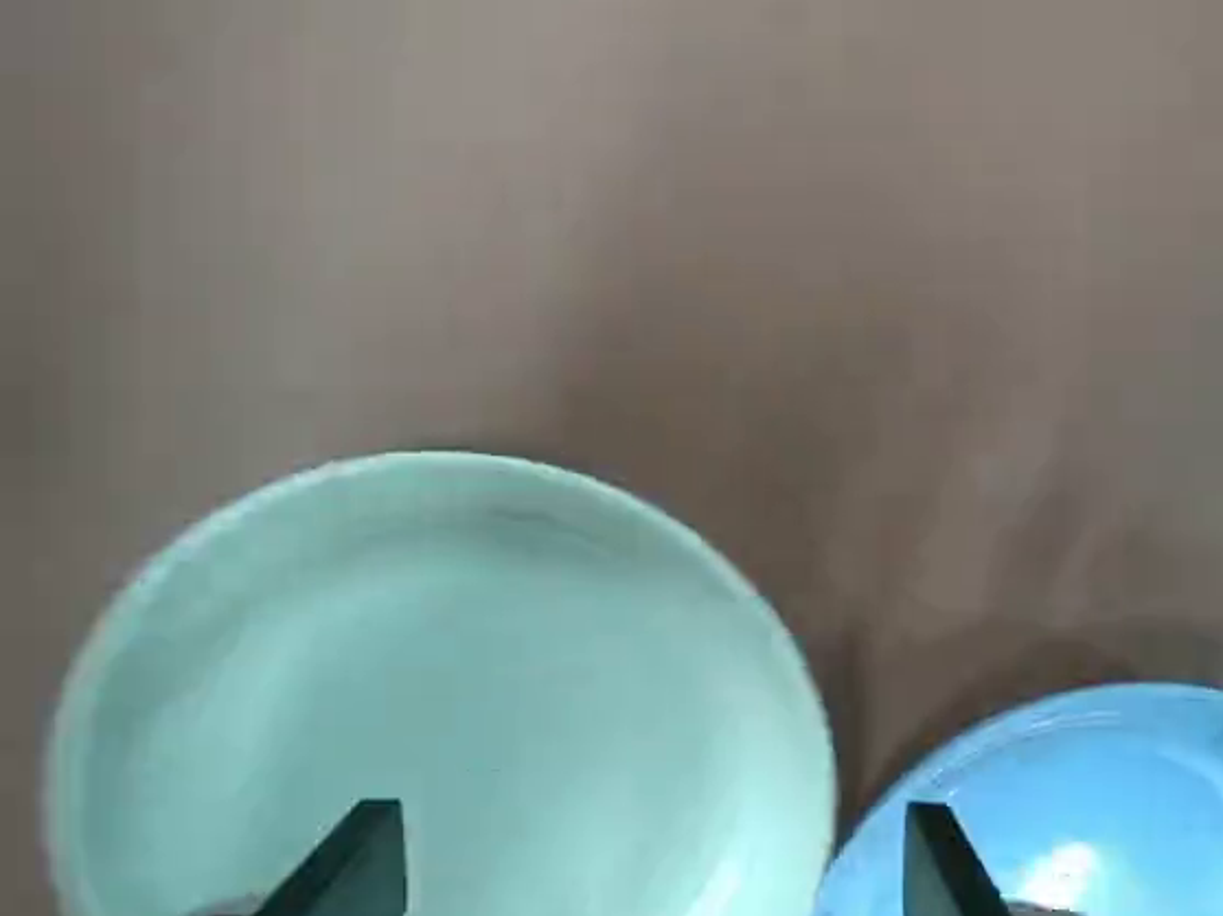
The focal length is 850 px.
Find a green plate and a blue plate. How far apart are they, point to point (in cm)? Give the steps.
Green plate: pixel (489, 640), depth ~ 24.0 cm
Blue plate: pixel (1156, 809), depth ~ 26.3 cm
Gap in the image plane ~ 20.9 cm
Depth gap = 26.3 - 24.0 = 2.3 cm
Straight-line distance = sqrt(gap in the image plane**2 + depth gap**2) = sqrt(20.9**2 + 2.3**2) = 21.0 cm
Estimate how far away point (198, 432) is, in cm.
22.2
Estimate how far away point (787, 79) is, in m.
0.22
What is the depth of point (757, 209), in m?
0.22
